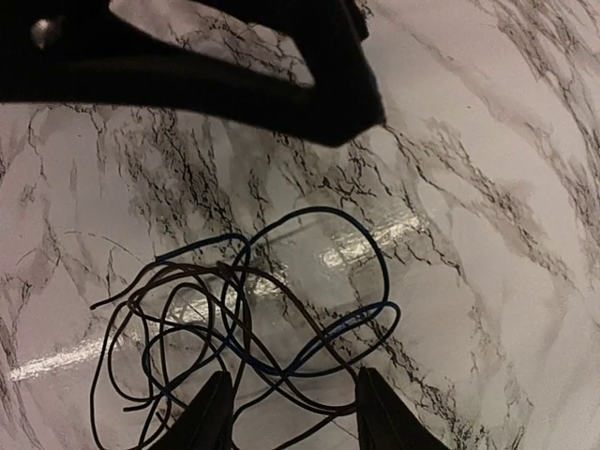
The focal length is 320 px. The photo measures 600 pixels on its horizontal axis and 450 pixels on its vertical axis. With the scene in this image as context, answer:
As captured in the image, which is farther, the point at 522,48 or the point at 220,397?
the point at 522,48

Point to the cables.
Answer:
[246,323]

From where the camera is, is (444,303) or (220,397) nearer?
(220,397)

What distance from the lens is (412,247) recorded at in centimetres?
14.4

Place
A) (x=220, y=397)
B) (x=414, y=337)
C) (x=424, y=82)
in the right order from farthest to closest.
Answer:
(x=424, y=82)
(x=414, y=337)
(x=220, y=397)

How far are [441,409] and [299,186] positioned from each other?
131 mm

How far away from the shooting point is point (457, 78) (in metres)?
0.158

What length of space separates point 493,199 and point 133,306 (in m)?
0.191

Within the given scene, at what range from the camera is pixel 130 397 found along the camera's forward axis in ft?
0.449

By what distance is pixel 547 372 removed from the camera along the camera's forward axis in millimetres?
129

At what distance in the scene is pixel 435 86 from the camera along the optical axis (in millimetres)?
157

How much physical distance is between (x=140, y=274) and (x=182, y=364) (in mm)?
48

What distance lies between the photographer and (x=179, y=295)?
0.474ft

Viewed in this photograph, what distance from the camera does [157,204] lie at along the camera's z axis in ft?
0.500

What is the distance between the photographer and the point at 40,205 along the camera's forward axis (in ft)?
0.512

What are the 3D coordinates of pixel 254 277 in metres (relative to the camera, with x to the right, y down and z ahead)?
(-0.017, 0.025, 0.145)

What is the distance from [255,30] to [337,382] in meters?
0.194

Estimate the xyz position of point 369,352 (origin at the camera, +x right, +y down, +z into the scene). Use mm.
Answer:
(35, 59, 137)
